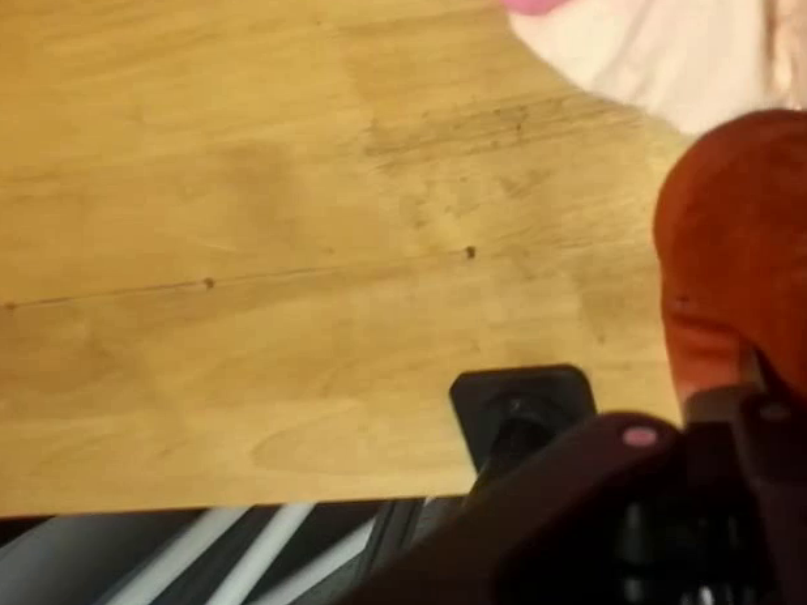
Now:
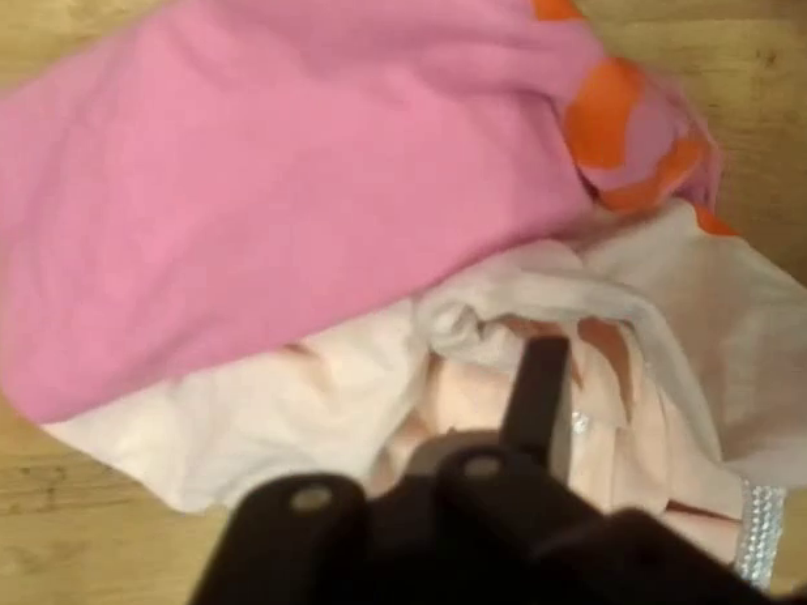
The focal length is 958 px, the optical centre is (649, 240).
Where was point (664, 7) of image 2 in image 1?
out of view
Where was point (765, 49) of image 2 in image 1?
out of view
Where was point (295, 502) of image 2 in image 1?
on the gripper
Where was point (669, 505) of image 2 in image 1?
out of view
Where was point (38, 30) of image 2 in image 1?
out of view
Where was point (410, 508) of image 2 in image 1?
on the gripper
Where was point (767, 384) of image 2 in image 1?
out of view
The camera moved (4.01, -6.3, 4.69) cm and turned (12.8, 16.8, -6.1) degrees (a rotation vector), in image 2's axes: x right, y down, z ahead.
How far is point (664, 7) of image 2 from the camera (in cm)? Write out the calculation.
Match in image 1: out of view, so can't triangulate
Depth ≈ 33.6 cm
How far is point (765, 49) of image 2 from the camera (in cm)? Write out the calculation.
Match in image 1: out of view, so can't triangulate
Depth ≈ 34.1 cm
